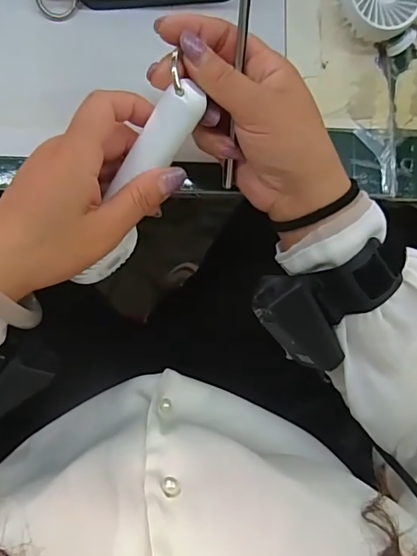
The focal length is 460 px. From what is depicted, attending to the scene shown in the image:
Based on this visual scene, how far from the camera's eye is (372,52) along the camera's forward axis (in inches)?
13.51

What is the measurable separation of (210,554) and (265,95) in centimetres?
22.7

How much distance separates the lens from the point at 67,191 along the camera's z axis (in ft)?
0.761

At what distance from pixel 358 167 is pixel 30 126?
0.243 meters

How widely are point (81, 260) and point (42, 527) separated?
0.127 m

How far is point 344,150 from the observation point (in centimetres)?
34.4

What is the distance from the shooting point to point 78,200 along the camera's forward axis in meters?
0.235

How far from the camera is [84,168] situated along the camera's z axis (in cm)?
23.8

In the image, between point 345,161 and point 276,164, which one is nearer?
point 276,164

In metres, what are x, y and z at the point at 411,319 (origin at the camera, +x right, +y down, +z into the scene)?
(0.123, 0.024, 0.284)

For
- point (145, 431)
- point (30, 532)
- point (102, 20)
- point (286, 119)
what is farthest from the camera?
point (102, 20)

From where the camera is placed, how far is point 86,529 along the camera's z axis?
0.689ft

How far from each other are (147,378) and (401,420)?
17.0 centimetres

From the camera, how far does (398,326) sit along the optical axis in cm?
28.9

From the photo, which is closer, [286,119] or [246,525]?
[246,525]

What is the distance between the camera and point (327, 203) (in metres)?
0.267

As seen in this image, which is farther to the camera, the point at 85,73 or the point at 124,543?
the point at 85,73

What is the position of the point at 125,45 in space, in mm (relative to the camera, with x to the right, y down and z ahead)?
(-61, -172, 329)

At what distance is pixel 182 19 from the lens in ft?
0.802

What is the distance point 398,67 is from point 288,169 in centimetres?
16.8

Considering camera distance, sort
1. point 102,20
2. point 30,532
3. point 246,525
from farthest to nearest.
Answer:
1. point 102,20
2. point 246,525
3. point 30,532

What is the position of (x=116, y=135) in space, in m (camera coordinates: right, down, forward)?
(-0.056, -0.086, 0.271)

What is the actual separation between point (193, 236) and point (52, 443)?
81.0cm
